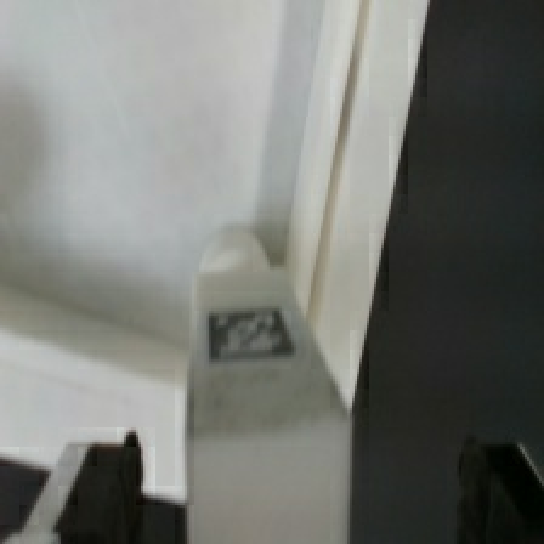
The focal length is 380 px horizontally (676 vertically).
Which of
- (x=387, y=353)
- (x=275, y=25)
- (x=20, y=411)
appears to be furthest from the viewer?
(x=387, y=353)

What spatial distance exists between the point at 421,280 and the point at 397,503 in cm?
6.6

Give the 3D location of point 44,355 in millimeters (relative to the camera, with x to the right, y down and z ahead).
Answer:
(-79, 17, 131)

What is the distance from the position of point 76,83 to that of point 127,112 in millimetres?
19

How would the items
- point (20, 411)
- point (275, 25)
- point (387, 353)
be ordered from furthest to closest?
point (387, 353), point (275, 25), point (20, 411)

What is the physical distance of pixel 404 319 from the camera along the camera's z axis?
0.608ft

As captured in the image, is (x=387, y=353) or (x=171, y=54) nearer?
(x=171, y=54)

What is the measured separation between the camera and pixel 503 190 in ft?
0.609

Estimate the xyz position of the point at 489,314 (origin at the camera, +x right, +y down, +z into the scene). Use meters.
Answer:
(0.107, 0.013, 0.194)

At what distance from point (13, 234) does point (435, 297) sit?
183mm

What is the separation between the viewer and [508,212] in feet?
0.617

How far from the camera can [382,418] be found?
0.190 metres

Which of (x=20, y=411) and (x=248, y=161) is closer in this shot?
(x=20, y=411)

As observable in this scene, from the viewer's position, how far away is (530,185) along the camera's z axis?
0.188 m

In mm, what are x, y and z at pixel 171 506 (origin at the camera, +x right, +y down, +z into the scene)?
(-47, 60, 173)

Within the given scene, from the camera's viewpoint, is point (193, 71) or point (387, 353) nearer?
point (193, 71)

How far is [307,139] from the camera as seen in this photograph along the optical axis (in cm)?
15.9

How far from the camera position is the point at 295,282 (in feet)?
0.484

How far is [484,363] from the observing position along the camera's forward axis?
0.646ft

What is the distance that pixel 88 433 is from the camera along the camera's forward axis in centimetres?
13.6

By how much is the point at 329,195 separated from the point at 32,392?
0.361 feet

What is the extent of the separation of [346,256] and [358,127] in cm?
2.7

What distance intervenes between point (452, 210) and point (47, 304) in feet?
0.584
